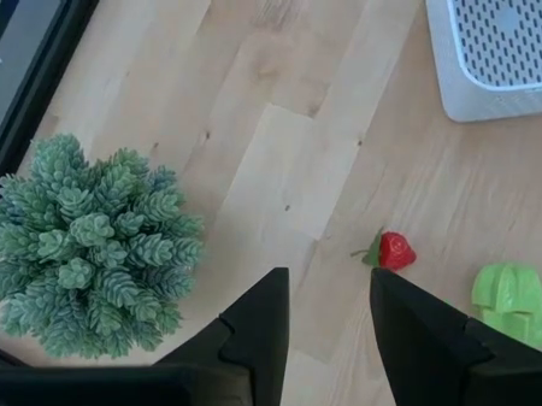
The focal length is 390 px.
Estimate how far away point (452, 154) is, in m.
0.33
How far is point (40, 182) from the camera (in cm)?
23.6
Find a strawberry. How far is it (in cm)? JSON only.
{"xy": [392, 254], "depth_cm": 30.0}
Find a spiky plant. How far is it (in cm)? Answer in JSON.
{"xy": [89, 234], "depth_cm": 21.2}
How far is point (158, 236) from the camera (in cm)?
24.2
